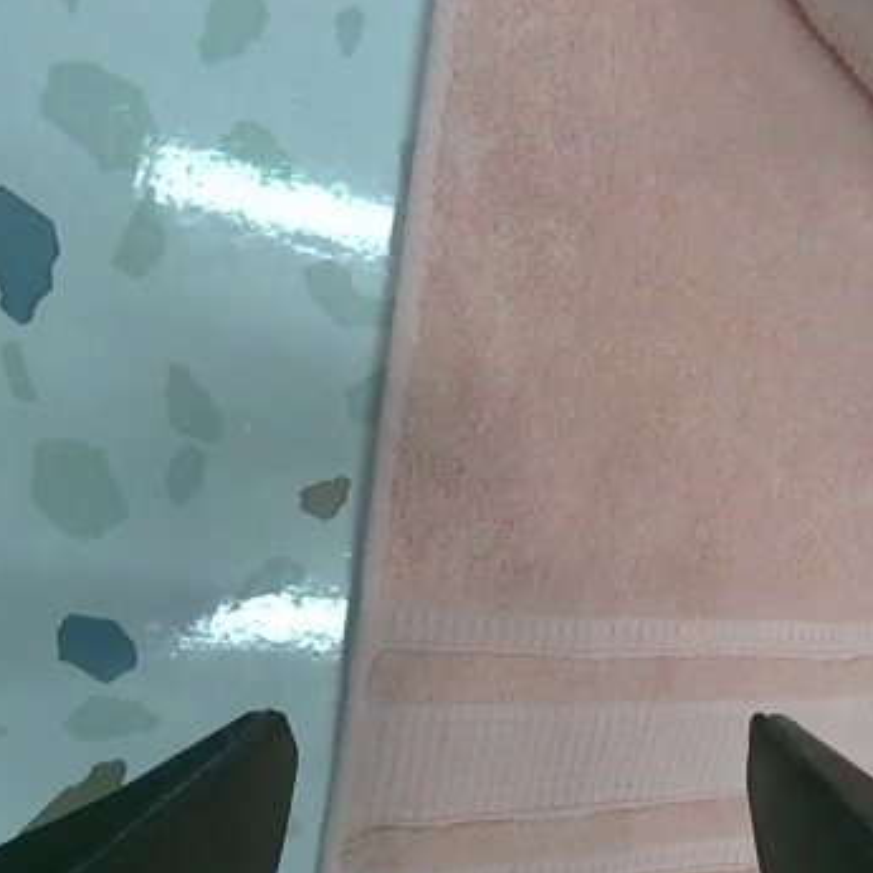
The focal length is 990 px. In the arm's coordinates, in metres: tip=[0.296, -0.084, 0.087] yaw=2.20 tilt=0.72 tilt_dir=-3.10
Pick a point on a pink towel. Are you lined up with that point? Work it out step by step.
Pink towel: pixel (752, 431)
Where the gripper would land if it went straight down: (372, 597)
Error right in the picture: about 0.100 m
Error up in the picture: about 0.031 m
Picture right, in the arm's axes = (cos(yaw), sin(yaw)) = (cos(2.20), sin(2.20)) = (-0.589, 0.808)
Picture up, in the arm's axes = (-sin(yaw), cos(yaw)) = (-0.808, -0.589)
Move = error right * picture right + error up * picture up = 0.100 * (-0.589, 0.808) + 0.031 * (-0.808, -0.589) = (-0.084, 0.063) m
Target = tip + move = (0.296, -0.084) + (-0.084, 0.063) = (0.212, -0.021) m
Distance to move = sqrt((-0.084)^2 + 0.063^2) = 0.105 m
Lined up (within 0.02 m)? 0.105 >= 0.02, so no
